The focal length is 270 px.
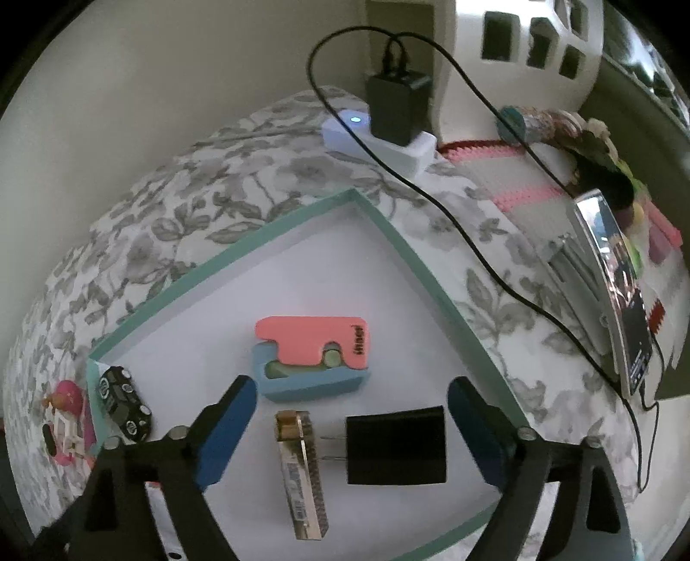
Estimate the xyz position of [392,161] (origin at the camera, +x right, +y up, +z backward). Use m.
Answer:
(0.038, 0.130, -0.215)

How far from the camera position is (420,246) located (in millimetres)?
189

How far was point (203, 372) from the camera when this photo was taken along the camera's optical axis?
0.17 metres

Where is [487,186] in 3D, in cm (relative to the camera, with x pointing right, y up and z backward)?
(13.6, 11.7, -22.0)

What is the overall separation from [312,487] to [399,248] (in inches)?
5.98

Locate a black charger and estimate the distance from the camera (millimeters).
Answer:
(388,125), 189 millimeters

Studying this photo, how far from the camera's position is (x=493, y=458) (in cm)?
6.2

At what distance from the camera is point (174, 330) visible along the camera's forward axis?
18.1 centimetres

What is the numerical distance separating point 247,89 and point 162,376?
0.43 m

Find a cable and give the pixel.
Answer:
(491,272)

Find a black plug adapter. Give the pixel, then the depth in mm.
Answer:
(395, 445), 113 mm

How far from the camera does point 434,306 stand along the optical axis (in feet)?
0.53

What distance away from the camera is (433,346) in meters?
0.16

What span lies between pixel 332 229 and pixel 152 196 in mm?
278

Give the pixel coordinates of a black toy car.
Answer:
[124,404]

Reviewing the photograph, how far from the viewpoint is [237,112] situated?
0.33 m

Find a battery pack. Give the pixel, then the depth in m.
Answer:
[302, 471], 0.118 m

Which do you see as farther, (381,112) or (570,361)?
(381,112)

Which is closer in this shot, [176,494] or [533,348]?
[176,494]

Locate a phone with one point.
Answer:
[621, 294]

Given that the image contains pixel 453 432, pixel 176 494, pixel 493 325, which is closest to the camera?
pixel 176 494

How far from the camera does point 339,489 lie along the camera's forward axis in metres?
0.13

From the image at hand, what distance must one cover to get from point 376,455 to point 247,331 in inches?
4.63
